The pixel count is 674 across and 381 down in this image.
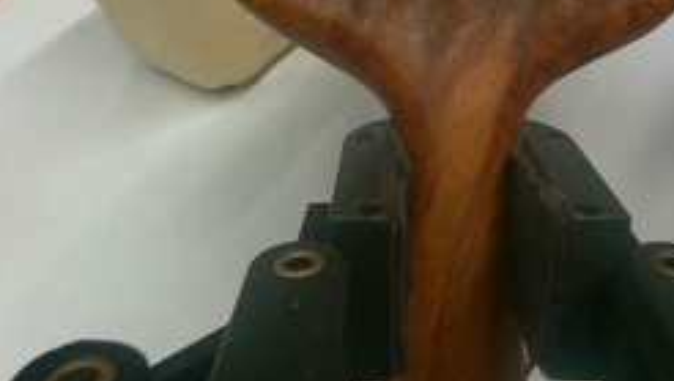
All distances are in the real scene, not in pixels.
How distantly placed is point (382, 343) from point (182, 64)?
22.1 centimetres

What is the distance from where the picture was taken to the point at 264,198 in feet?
0.796

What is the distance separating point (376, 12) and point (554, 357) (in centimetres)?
5.6

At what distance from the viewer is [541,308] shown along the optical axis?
7.8 cm

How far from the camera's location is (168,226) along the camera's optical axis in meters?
0.245

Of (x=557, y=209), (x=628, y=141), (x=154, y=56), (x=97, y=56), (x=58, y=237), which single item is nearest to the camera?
(x=557, y=209)

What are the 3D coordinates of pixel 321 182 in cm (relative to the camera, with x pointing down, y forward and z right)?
(-0.4, 24.1, -0.5)

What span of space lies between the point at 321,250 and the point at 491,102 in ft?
0.116

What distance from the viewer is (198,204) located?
0.813 ft

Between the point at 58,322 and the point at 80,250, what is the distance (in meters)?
0.030

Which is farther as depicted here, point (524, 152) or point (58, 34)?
point (58, 34)

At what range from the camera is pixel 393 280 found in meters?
0.077

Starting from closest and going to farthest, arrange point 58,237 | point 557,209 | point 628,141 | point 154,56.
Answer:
point 557,209
point 628,141
point 58,237
point 154,56

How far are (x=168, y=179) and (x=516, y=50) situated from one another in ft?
0.650

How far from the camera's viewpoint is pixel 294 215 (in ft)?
0.770

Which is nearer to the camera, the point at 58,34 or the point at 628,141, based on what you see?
the point at 628,141

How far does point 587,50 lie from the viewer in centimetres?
8.9

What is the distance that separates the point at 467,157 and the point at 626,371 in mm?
37

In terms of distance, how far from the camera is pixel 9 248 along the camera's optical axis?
255mm

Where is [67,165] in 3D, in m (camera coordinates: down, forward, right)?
(-0.012, 0.277, -0.119)

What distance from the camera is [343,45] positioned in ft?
0.300

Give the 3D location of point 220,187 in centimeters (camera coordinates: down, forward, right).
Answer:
(-0.1, 25.1, -4.7)
